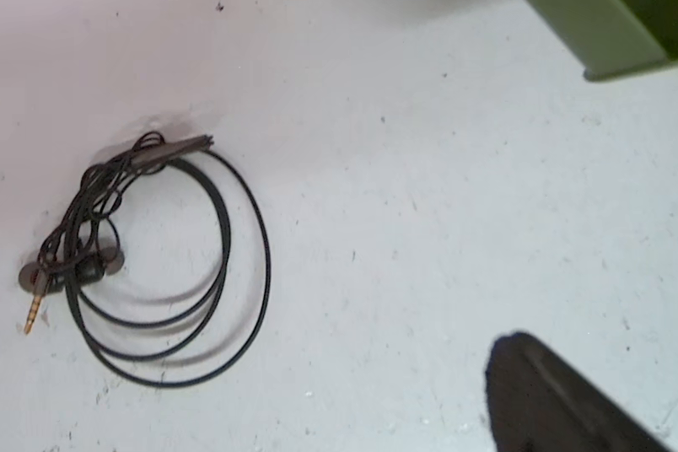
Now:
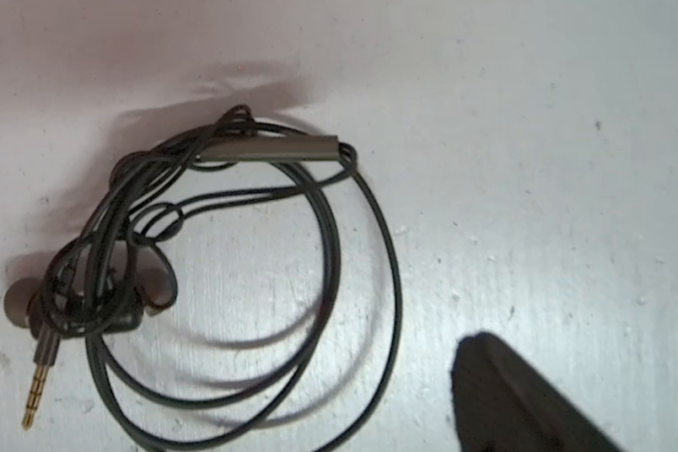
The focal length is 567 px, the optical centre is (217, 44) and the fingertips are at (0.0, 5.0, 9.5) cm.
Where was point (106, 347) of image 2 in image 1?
[80, 291]
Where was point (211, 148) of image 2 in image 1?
[137, 157]
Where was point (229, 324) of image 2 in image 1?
[164, 286]
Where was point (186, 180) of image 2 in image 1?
[126, 181]
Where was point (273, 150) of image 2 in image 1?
[172, 151]
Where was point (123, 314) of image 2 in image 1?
[90, 269]
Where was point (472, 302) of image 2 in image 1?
[324, 249]
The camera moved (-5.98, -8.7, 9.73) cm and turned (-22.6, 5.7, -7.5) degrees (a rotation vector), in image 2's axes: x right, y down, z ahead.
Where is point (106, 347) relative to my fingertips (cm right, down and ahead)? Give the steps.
In image 1: (80, 291)
Lens distortion: small
Corrected for the turn = (80, 291) rotated by (22.6, -5.7, 7.5) degrees = (16, 35)
Disparity in y = 35 - 347 = -312 px
Pixels from centre = 35 - 44 = -9 px
Depth = (focal length × move down - pixels from centre × move ahead) / disparity = (567 × (-8.7) - (-9) × 9.73) / (-312) = (-4932.9 - (-87.57)) / (-312) = -4845.33 / (-312) = 15.5 cm
Right of the camera ≈ -3.0 cm
Down from the camera ≈ 7.8 cm
Offset = (right, down, depth) - fingertips = (-3.0, 7.8, 15.5) - (0.0, 5.0, 9.5) = (-3.0, 2.8, 6.0) cm
Is that point where the fingertips would close? no
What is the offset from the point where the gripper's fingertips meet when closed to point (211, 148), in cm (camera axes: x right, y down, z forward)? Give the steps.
In image 1: (137, 157)
Lens distortion: small
Corrected for the turn = (137, 157) rotated by (22.6, -5.7, 7.5) degrees = (78, -85)
Disparity in y = -85 - 148 = -233 px
Pixels from centre = -85 - 44 = -129 px
Depth = (focal length × move down - pixels from centre × move ahead) / disparity = (567 × (-8.7) - (-129) × 9.73) / (-233) = (-4932.9 - (-1255.17)) / (-233) = -3677.73 / (-233) = 15.8 cm
Right of the camera ≈ -0.2 cm
Down from the camera ≈ 2.7 cm
Offset = (right, down, depth) - fingertips = (-0.2, 2.7, 15.8) - (0.0, 5.0, 9.5) = (-0.2, -2.3, 6.3) cm
Is that point where the fingertips would close? no
